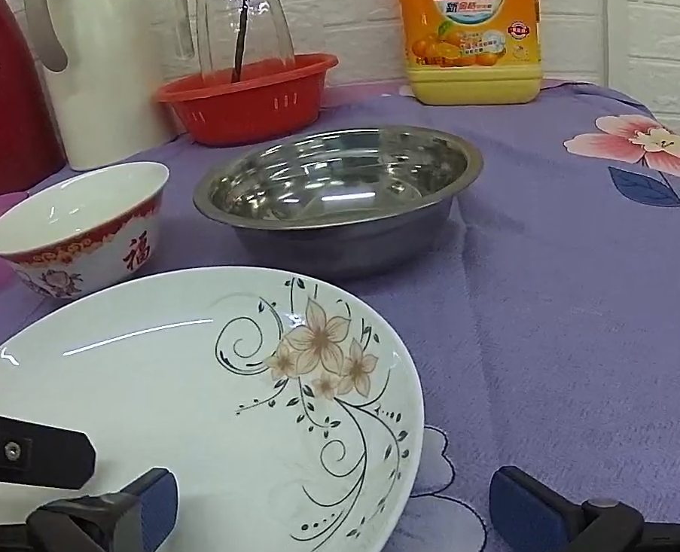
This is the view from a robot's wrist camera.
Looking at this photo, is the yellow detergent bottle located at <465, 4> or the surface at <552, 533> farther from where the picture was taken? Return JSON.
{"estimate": "yellow detergent bottle located at <465, 4>"}
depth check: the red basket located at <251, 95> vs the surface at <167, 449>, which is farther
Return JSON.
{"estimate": "red basket located at <251, 95>"}
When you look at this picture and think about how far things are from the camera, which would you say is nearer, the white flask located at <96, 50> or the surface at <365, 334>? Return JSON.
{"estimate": "surface at <365, 334>"}
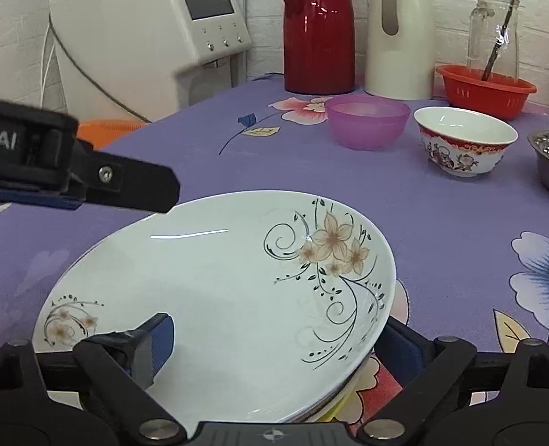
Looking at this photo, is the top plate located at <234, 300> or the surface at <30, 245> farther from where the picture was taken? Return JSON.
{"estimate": "surface at <30, 245>"}
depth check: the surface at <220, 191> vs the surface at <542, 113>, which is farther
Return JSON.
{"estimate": "surface at <542, 113>"}
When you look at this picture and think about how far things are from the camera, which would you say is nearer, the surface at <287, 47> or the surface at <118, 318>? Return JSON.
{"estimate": "surface at <118, 318>"}
